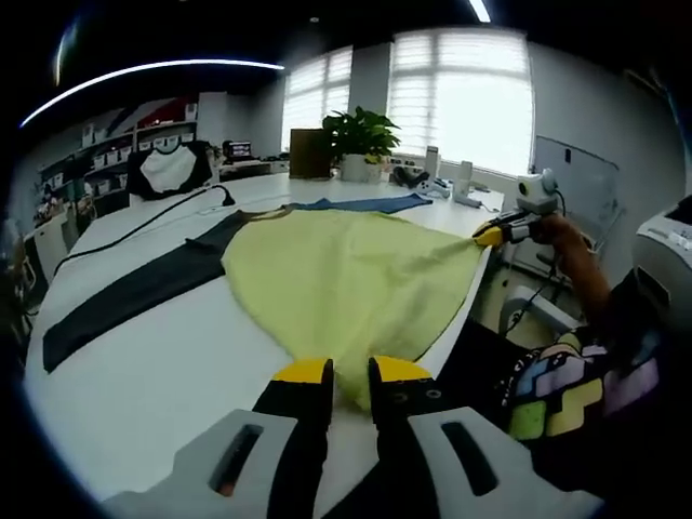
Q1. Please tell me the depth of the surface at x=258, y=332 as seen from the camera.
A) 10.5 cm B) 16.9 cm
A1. B)

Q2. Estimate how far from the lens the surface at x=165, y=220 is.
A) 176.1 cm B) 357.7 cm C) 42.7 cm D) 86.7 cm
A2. C)

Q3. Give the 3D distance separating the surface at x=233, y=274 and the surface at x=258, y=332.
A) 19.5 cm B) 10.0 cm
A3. B)

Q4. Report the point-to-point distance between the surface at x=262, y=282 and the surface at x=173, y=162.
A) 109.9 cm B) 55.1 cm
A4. A)

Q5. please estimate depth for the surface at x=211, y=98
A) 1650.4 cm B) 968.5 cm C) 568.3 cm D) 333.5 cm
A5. D)

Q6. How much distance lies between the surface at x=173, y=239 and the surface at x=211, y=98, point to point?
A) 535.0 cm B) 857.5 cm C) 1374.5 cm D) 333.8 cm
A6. A)

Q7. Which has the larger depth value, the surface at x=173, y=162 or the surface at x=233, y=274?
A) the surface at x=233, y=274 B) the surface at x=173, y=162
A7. B)

